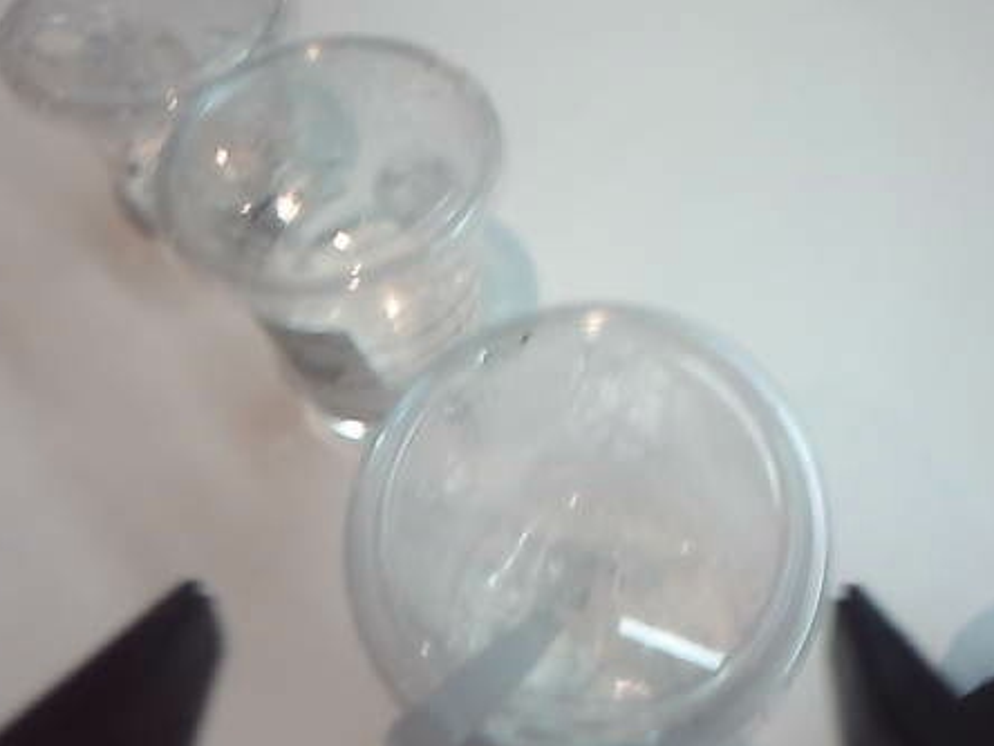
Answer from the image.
Q: Measure the gap from the fingertips to the white straw at <480, 691>.
A: 9.6 cm
Q: Measure the gap from the fingertips to the large coffee cup at <589, 523>.
A: 10.0 cm
